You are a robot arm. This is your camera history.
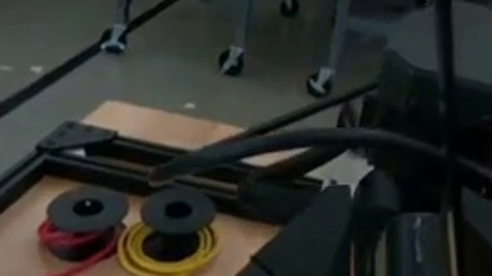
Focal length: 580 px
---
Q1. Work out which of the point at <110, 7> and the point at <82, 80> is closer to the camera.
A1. The point at <82, 80>

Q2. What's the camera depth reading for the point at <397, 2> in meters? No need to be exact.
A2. 2.9 m

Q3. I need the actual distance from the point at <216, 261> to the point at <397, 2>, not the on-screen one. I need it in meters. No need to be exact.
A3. 2.6 m

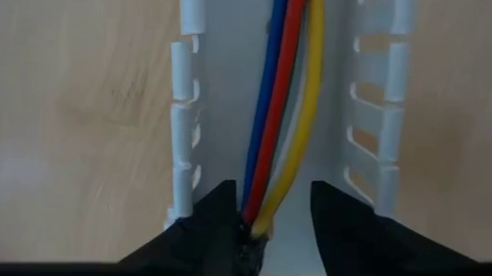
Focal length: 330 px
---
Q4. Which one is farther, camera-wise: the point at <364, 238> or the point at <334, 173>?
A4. The point at <334, 173>

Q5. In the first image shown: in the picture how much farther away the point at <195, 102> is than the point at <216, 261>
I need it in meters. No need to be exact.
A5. 1.9 m

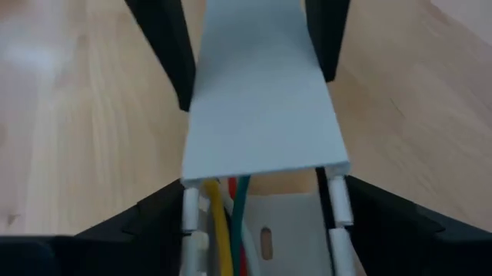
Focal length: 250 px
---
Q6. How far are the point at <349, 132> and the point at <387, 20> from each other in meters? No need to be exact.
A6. 0.1 m

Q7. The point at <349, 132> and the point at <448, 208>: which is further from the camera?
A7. The point at <349, 132>

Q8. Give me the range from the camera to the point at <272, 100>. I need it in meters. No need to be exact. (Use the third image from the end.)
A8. 2.6 m

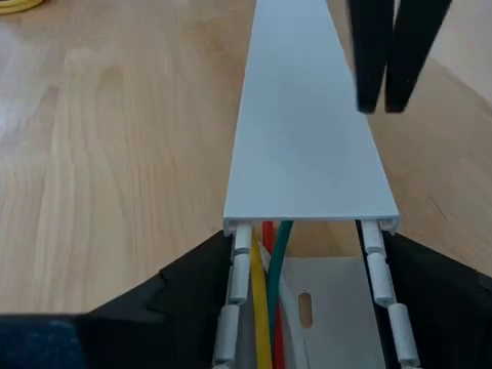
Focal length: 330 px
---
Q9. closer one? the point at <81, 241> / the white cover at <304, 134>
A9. The white cover at <304, 134>

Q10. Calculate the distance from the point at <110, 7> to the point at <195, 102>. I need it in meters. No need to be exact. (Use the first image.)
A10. 1.2 m

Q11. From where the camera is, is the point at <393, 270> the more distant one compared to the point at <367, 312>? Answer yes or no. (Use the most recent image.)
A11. No

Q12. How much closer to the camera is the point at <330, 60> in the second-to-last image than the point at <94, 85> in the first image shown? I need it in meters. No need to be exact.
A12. 2.5 m

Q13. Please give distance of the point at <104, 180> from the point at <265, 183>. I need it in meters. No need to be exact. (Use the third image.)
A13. 0.1 m

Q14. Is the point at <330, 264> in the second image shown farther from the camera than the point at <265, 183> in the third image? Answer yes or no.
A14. No

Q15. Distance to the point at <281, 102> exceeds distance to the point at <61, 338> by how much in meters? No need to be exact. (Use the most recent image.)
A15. 0.1 m

